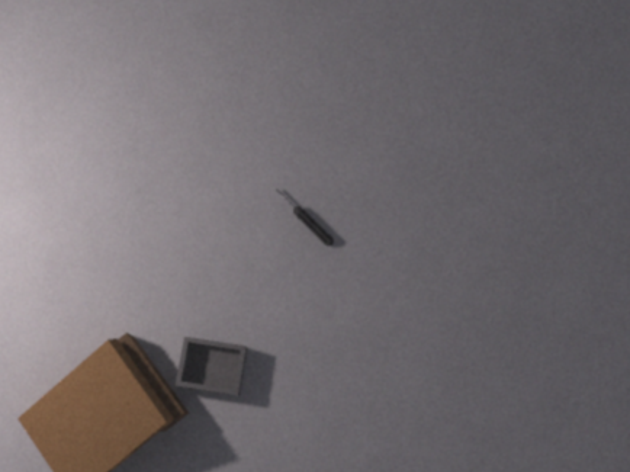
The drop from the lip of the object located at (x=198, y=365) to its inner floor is 2.1 centimeters.
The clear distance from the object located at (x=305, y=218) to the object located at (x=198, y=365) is 16.5 centimeters.
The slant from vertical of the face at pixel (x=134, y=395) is 74°.
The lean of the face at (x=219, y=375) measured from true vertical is 90°.
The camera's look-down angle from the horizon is 76°.
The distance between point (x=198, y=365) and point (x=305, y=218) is 23.2 centimeters.
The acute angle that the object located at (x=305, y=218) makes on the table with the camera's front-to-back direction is 43°.
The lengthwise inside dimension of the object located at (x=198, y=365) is 6.6 centimeters.
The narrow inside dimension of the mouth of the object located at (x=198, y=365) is 4.9 centimeters.
